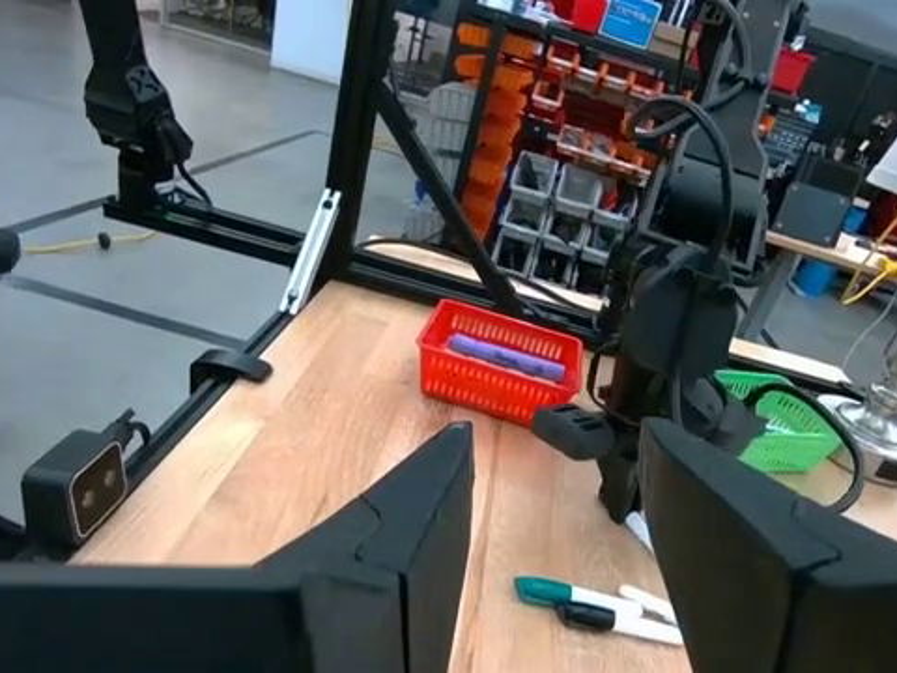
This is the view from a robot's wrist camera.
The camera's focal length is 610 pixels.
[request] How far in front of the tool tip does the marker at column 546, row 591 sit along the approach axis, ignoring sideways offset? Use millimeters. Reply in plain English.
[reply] Only counting the approach direction, the marker at column 546, row 591 is forward of the fingertip plane by 211 millimeters.
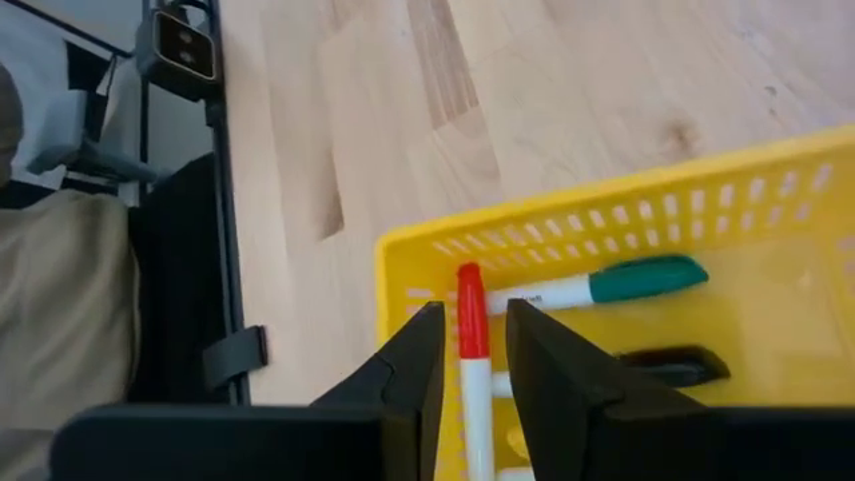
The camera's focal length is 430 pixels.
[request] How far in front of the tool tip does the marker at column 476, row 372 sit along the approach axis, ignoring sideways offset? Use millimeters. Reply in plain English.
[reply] Only counting the approach direction, the marker at column 476, row 372 is forward of the fingertip plane by 34 millimeters.
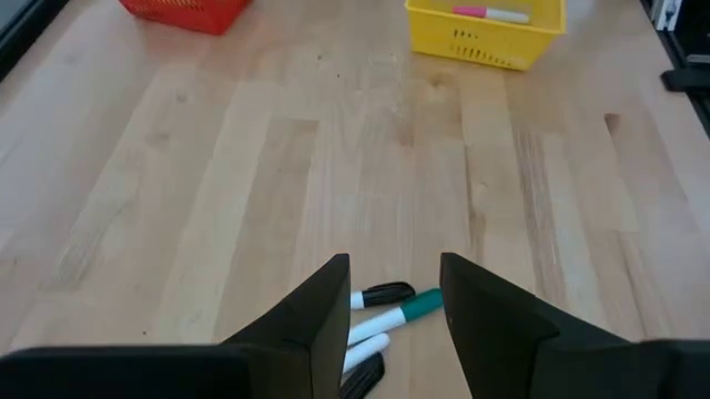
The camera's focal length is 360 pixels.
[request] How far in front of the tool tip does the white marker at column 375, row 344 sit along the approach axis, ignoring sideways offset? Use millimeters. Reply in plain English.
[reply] Only counting the approach direction, the white marker at column 375, row 344 is forward of the fingertip plane by 99 millimeters.
